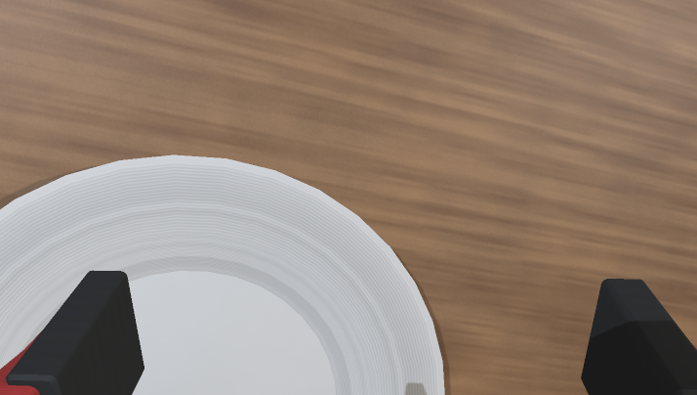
1. Which one is closer up, the spot at pixel (460,335) or the spot at pixel (182,129)? Answer in a sentence.
That would be the spot at pixel (182,129).
2. the spot at pixel (686,332) or the spot at pixel (196,377) nearer to camera
Tell me briefly.
Should be the spot at pixel (196,377).
3. What depth does the camera see the plate seen at (211,300) at (inches)? Answer in a sentence.
That's 11.1 inches.
4. Which has more distance from the camera: the spot at pixel (618,102) or the spot at pixel (29,318)? Answer in a sentence.
The spot at pixel (618,102) is further away.
5. What depth does the camera see the spot at pixel (553,91) at (inches)? Tell me briefly.
Roughly 12.3 inches.
6. Please give distance of the plate seen at (211,300) from the spot at pixel (553,91). [inches] Tell me briefly.
Estimated: 8.0 inches.
